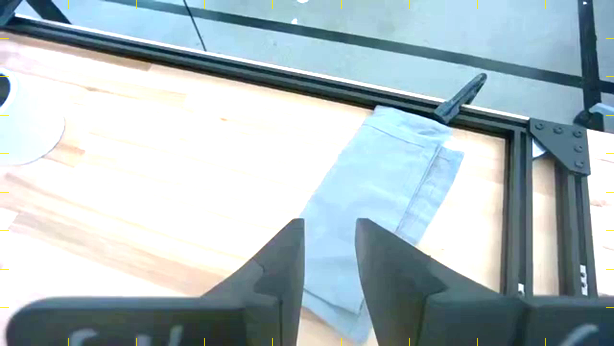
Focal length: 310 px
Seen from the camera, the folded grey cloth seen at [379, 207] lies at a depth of 13.6 inches.
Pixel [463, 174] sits 14.3 inches from the camera.
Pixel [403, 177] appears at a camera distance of 14.1 inches.
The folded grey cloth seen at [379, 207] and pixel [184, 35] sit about 71.0 inches from each other.
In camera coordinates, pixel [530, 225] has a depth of 12.5 inches.
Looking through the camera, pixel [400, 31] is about 64.3 inches away.
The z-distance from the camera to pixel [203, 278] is 13.0 inches.
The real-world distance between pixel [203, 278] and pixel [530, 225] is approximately 13.5 inches.
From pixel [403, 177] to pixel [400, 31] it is 60.4 inches.
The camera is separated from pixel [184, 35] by 69.2 inches.
